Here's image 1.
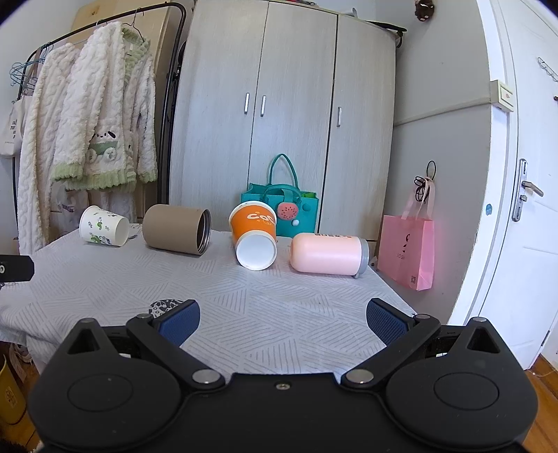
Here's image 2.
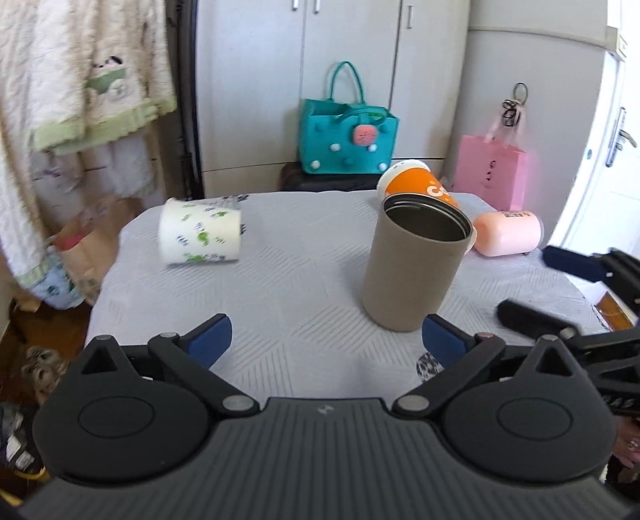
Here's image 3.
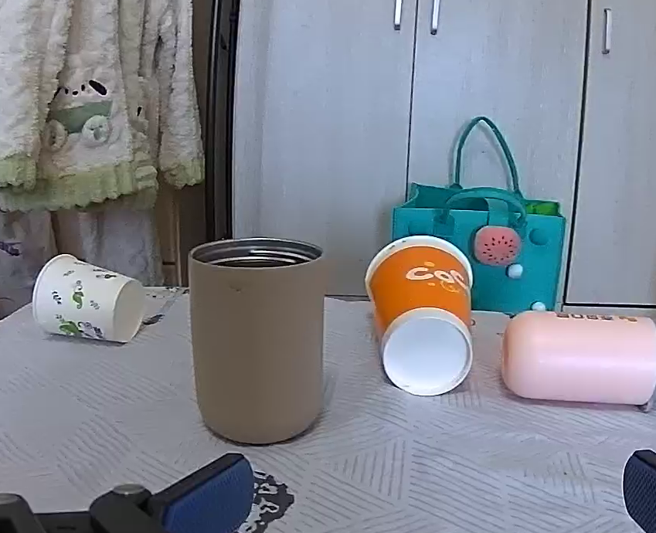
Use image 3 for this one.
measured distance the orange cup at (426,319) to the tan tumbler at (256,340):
12 centimetres
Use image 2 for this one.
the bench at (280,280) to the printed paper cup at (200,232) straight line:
9 centimetres
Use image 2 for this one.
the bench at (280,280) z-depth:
30 centimetres
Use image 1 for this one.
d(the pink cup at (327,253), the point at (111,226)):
36 centimetres
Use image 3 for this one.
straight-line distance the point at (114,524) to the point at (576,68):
120 centimetres
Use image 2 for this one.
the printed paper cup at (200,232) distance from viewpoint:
27 centimetres
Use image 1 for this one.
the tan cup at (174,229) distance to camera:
38 centimetres
